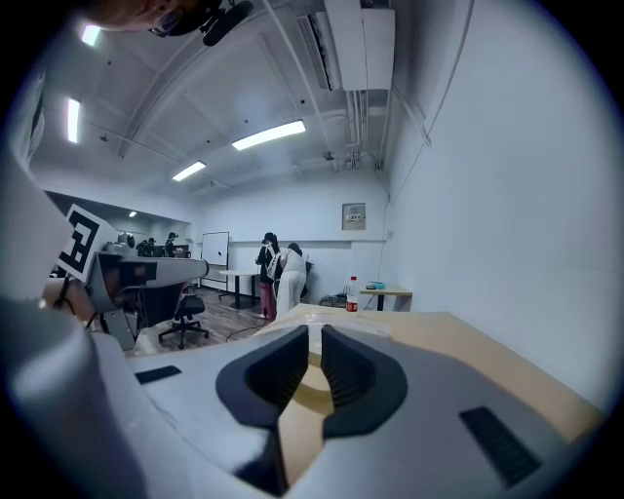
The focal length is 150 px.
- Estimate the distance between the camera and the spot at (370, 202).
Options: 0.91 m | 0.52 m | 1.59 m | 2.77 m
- 2.77 m
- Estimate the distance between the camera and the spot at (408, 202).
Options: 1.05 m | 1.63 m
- 1.63 m
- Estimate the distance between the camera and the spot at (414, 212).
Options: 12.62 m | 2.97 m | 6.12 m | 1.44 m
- 1.44 m
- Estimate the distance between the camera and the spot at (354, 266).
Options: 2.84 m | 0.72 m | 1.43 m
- 2.84 m
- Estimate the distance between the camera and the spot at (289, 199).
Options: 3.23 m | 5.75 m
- 3.23 m
